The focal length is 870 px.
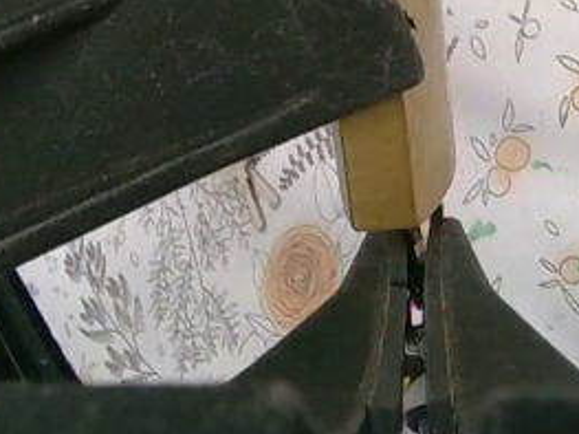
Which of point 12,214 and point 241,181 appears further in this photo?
point 241,181

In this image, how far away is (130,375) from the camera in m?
0.393

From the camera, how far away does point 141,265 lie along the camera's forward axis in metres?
0.401

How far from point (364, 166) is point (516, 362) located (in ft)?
0.126

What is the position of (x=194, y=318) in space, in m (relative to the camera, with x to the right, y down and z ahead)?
(-0.037, 0.040, 0.368)

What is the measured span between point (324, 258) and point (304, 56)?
0.222 metres

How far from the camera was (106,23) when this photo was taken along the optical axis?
10.2 cm

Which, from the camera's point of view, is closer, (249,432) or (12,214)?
(249,432)

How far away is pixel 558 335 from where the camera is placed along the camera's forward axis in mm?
246

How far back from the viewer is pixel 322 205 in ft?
1.067

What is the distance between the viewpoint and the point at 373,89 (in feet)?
0.332

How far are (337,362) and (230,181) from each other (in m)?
0.281

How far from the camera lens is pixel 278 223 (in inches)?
13.41

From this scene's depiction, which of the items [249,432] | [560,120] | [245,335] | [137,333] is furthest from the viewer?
[137,333]

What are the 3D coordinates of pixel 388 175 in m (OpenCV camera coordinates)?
(0.013, -0.006, 0.115)

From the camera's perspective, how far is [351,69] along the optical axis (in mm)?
101

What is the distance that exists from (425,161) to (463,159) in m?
0.165

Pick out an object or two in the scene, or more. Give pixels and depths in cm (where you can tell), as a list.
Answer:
- key (425, 234)
- padlock (423, 142): 11.9 cm
